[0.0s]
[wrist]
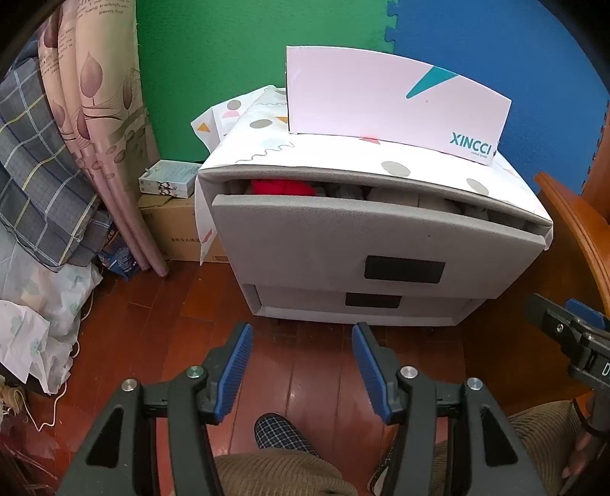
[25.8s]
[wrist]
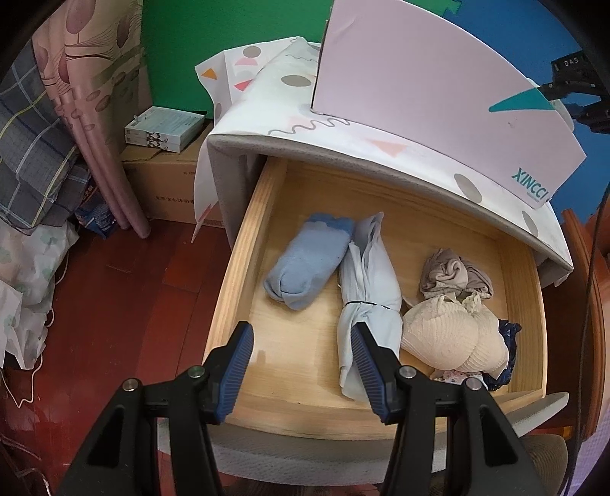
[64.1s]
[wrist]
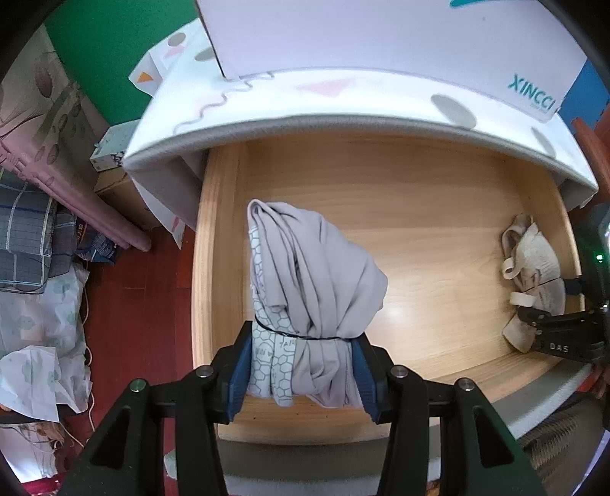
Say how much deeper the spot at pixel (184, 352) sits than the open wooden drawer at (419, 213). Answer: 28.7 centimetres.
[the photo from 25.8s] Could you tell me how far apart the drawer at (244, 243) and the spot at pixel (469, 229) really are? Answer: 37.1 centimetres.
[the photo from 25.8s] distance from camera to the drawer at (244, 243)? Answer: 17.7 centimetres.
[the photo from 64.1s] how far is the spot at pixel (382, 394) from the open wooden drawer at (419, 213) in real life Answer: 21.2 centimetres.
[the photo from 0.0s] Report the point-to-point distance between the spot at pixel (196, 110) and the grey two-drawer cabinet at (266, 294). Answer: 53.6 centimetres.
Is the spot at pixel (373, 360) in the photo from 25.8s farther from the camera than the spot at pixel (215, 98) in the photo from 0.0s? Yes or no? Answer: No.
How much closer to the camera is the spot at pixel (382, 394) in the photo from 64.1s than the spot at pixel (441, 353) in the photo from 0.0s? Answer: 46.4 centimetres.
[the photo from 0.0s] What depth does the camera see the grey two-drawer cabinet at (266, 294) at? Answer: 44.2 centimetres.
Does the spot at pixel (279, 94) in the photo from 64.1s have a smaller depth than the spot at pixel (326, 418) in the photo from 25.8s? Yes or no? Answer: Yes.
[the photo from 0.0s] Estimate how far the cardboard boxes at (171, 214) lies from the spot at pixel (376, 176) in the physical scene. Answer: 54.1 centimetres.
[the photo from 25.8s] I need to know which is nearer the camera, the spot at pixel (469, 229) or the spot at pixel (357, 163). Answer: The spot at pixel (357, 163).
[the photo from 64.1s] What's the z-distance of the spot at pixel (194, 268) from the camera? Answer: 14.9 centimetres.
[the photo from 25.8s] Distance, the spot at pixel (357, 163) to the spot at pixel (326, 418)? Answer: 17.5 centimetres.
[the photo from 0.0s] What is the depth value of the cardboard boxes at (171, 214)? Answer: 54.6 centimetres.
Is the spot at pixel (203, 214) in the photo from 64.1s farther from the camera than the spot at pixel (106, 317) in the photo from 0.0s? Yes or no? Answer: No.
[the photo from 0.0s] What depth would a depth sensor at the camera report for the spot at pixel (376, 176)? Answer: 20.6 centimetres.
